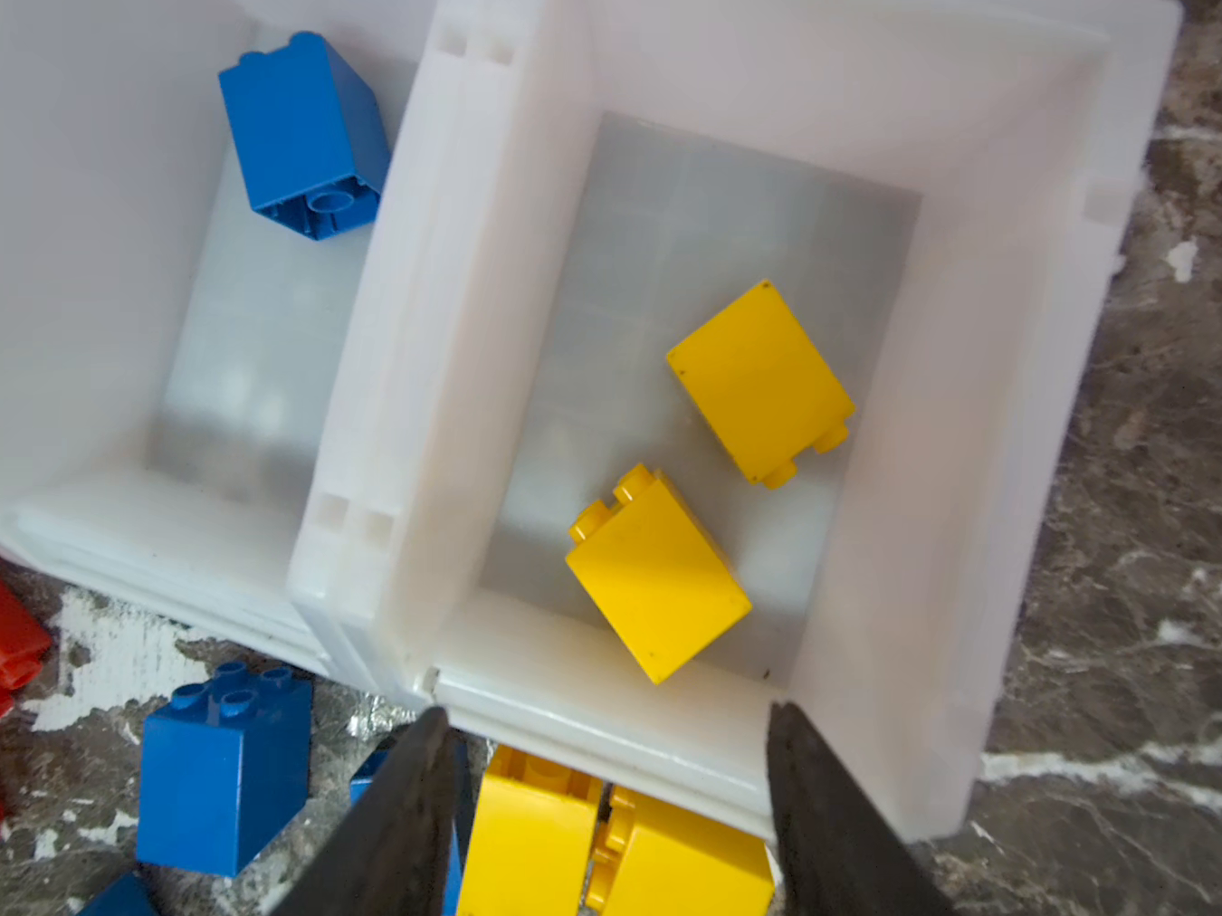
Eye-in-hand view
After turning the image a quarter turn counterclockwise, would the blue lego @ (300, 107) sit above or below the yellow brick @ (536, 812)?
below
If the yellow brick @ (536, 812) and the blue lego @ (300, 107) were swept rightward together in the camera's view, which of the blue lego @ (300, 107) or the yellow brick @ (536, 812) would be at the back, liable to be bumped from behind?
the blue lego
